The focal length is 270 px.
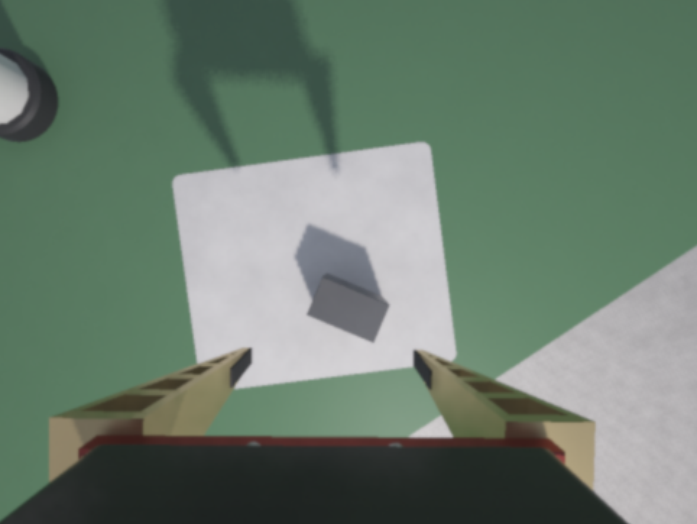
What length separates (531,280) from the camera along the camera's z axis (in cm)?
29.8

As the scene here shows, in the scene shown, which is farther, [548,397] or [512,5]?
[548,397]

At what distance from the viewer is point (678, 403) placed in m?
1.051

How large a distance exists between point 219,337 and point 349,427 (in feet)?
0.574

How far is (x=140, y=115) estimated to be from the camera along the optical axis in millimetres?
290

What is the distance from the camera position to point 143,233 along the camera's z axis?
0.960ft

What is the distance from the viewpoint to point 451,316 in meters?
0.298

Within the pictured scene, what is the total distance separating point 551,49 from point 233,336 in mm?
464

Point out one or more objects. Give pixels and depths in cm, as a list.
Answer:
- block (349, 307): 24.2 cm

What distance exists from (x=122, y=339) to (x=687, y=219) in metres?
0.631

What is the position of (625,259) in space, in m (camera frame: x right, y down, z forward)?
(0.300, -0.003, 0.299)

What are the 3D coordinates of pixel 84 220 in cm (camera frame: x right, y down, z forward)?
(-29.2, -4.6, 29.2)

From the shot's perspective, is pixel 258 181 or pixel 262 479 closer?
pixel 262 479

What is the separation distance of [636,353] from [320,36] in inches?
58.01

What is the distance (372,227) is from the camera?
0.295 meters

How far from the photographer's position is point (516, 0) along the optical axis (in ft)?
0.955

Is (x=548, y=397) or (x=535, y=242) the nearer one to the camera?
(x=535, y=242)

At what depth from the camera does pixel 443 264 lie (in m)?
0.296
